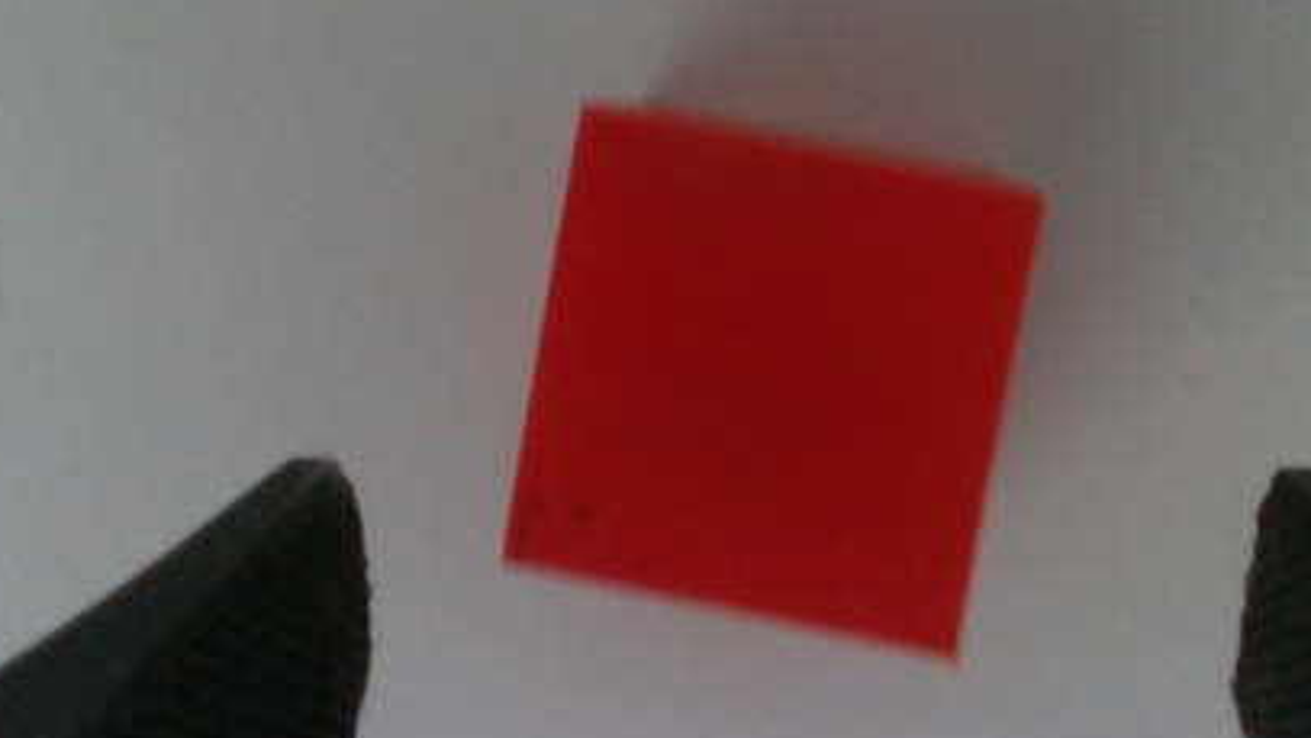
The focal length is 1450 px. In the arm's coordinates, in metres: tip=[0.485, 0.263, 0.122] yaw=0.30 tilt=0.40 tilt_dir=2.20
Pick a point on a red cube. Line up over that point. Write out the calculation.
Red cube: at (784, 298)
Going straight down, the gripper lands at: (832, 490)
Offset right in the picture ~ -0.005 m
Offset up in the picture ~ 0.019 m
Picture right, in the arm's axes = (cos(yaw), sin(yaw)) = (cos(0.30), sin(0.30)) = (0.955, 0.296)
Picture up, in the arm's axes = (-sin(yaw), cos(yaw)) = (-0.296, 0.955)
Move = offset right * picture right + offset up * picture up = -0.005 * (0.955, 0.296) + 0.019 * (-0.296, 0.955) = (-0.010, 0.017) m
Target = tip + move = (0.485, 0.263) + (-0.010, 0.017) = (0.475, 0.280) m
Distance to move = sqrt((-0.010)**2 + 0.017**2) = 0.01972 m
Lined up to begin with (within 0.02 m)? 0.01972 < 0.02, so yes
